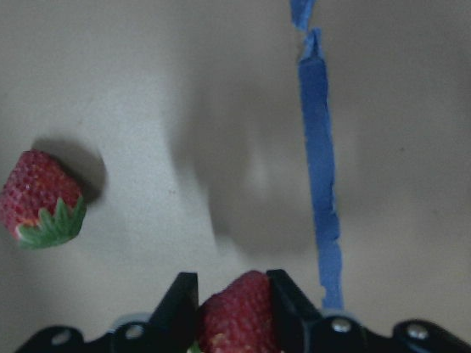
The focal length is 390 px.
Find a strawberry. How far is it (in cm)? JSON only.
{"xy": [42, 208], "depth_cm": 14.6}
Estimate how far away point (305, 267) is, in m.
0.169
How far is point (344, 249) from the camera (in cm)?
16.3
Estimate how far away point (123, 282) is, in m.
0.188
